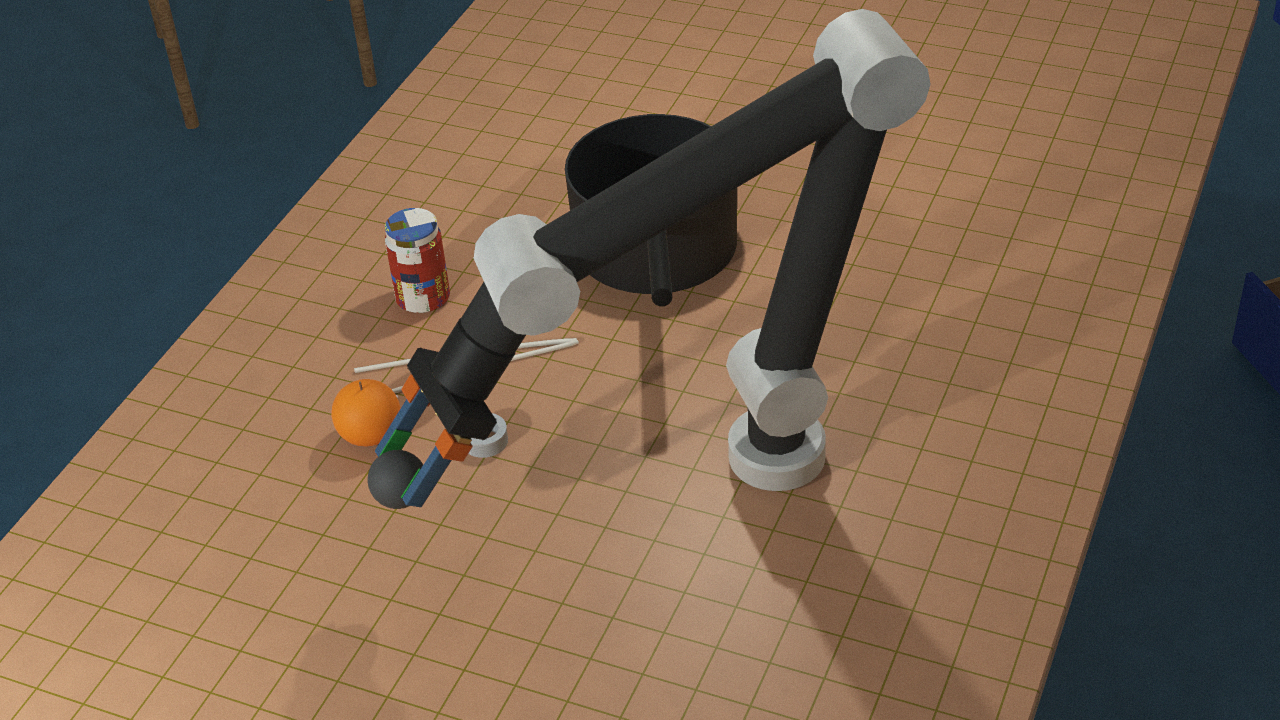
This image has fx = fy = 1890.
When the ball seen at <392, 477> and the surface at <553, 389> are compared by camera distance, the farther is the surface at <553, 389>.
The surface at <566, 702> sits 1.8 metres from the camera.
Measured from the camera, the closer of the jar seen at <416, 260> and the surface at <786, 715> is the surface at <786, 715>.
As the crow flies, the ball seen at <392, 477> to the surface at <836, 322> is 0.6 metres.
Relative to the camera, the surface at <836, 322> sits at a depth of 2.1 metres.
